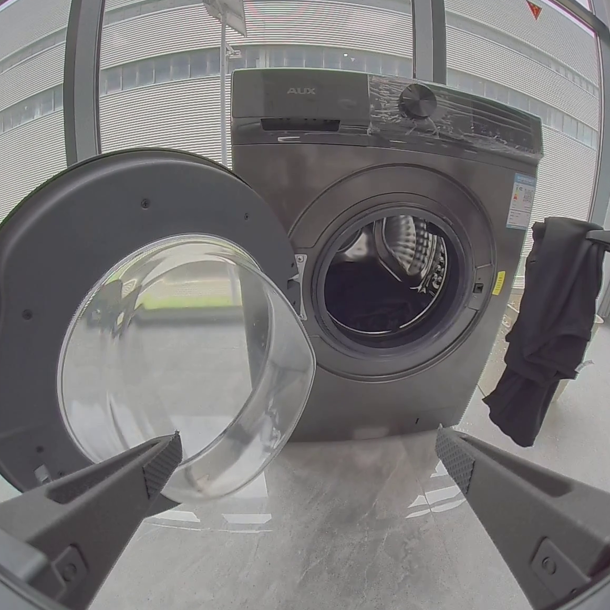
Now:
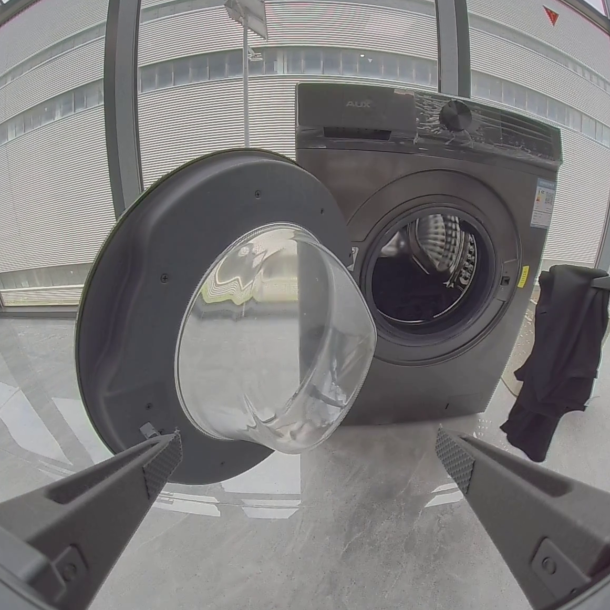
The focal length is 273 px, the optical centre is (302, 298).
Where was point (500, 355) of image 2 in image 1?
[474, 366]
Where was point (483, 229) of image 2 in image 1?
[452, 232]
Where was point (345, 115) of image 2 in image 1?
[287, 105]
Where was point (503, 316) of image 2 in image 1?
[477, 326]
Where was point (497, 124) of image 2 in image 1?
[468, 112]
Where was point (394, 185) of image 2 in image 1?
[346, 183]
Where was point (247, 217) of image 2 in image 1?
[135, 231]
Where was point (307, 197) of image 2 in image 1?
[224, 201]
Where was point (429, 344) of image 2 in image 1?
[394, 358]
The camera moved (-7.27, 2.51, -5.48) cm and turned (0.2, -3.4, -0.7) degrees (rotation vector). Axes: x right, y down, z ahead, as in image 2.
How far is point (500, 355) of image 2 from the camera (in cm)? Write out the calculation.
Match in image 1: (474, 366)
Lens distortion: too large to triangulate
Estimated depth ~ 63.5 cm
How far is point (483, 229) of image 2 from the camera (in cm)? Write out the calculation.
Match in image 1: (452, 232)
Lens distortion: too large to triangulate
Estimated depth ~ 50.1 cm
